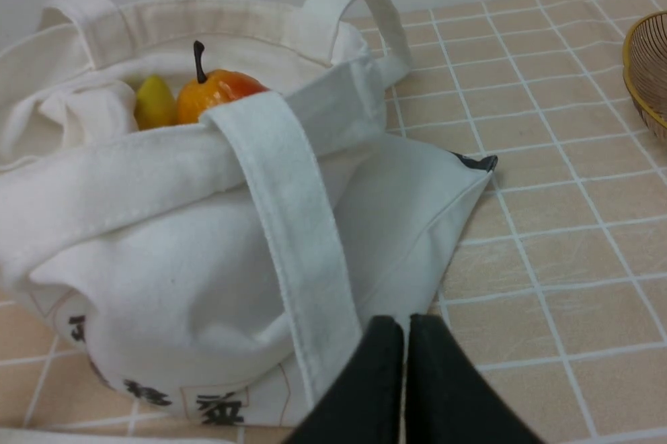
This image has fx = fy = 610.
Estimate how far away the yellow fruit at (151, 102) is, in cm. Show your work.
True span ≈ 1.9 cm
Edge pixels: (135, 105), (174, 98)
Span in the image = √((174 - 135)² + (105 - 98)²) = 40 px
Depth = focal length · true span / span in the image = 610 · 1.9 / 40 = 29.0 cm
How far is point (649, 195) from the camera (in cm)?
33.2
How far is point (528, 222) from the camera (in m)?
0.32
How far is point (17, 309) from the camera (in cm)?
30.2
